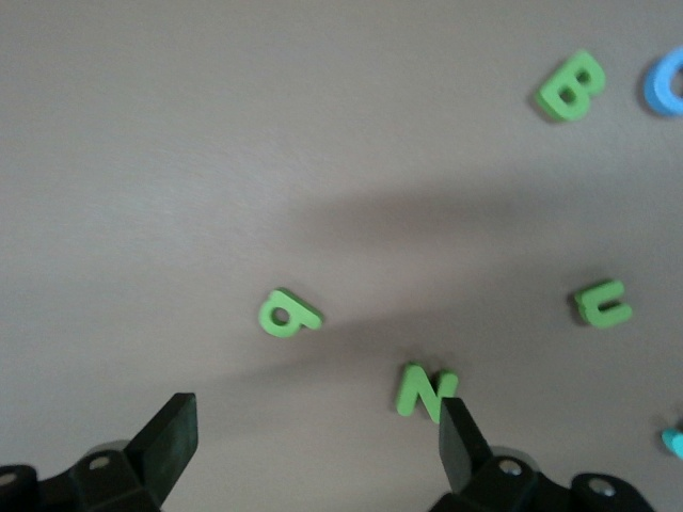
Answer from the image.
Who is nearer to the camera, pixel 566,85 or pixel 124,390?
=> Pixel 566,85.
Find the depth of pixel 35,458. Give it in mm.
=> About 252 millimetres.
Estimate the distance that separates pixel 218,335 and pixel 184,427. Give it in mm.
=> About 103 millimetres.
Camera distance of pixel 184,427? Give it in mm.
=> About 141 millimetres.
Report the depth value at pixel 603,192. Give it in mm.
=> About 228 millimetres.
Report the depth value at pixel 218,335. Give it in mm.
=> About 241 millimetres.
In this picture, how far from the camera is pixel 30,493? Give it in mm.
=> About 101 millimetres.
